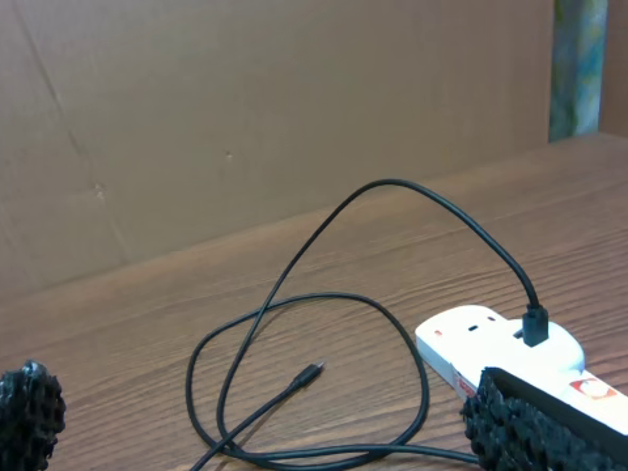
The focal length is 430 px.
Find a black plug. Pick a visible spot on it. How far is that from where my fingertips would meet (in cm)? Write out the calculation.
Where the fingertips would meet: at (270, 389), depth ≈ 9.5 cm
Black plug: at (534, 319), depth ≈ 25.7 cm
Forward = object depth - fingertip depth = 25.7 - 9.5 = 16.2 cm
Right of the fingertips ≈ 16.1 cm
Down from the fingertips ≈ 1.8 cm
Distance = √(forward² + right² + down²) = √(16.2² + 16.1² + 1.8²) = 22.9 cm
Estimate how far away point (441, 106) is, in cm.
60.1
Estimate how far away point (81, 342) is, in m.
0.492
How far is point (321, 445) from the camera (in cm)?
28.8
